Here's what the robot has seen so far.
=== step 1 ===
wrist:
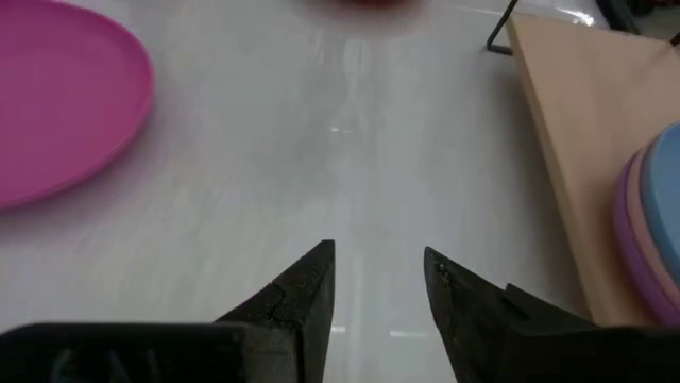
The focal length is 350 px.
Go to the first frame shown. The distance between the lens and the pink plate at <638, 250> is 21.3 cm.
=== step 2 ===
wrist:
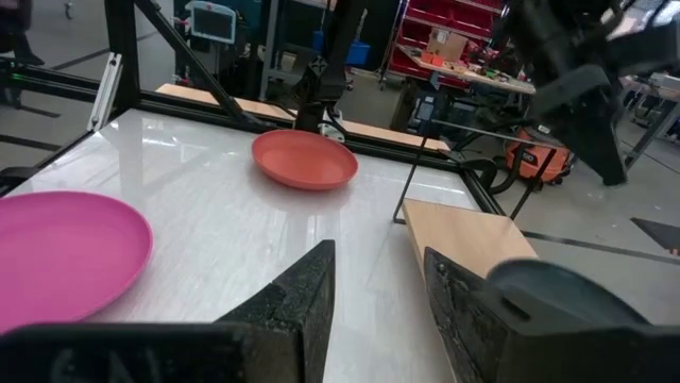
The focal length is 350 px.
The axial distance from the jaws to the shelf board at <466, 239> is 34.1 cm.
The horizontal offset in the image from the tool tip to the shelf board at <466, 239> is 16.9 cm to the right.
